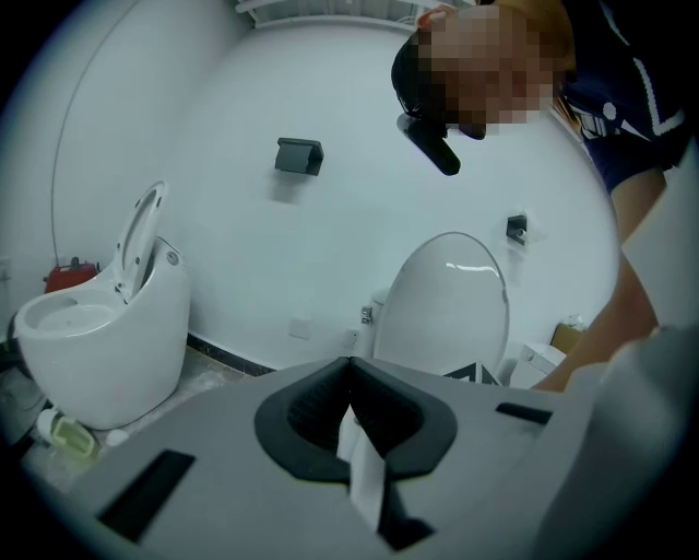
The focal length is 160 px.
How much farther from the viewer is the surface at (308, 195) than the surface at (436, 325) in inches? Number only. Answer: 12.2
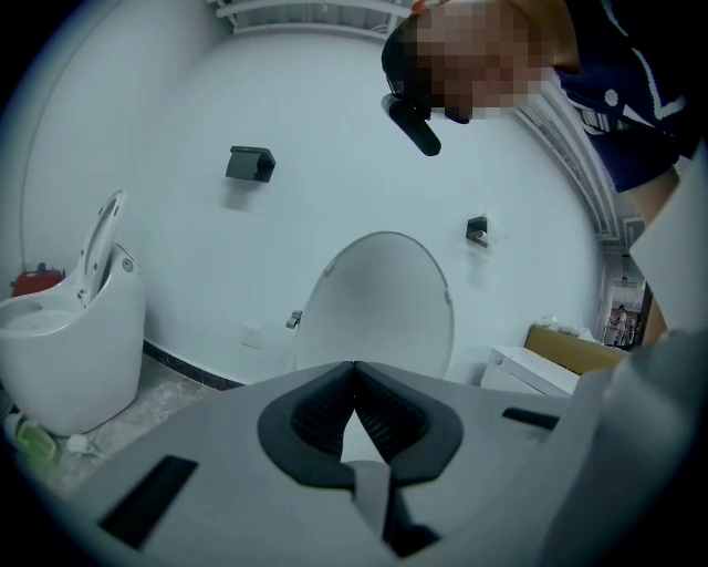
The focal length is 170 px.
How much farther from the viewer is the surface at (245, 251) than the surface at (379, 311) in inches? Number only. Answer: 10.5
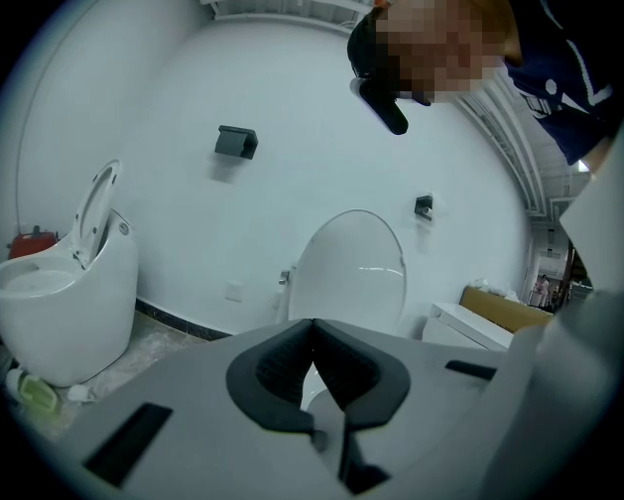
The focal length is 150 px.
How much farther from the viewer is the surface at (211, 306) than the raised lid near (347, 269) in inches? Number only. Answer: 10.7
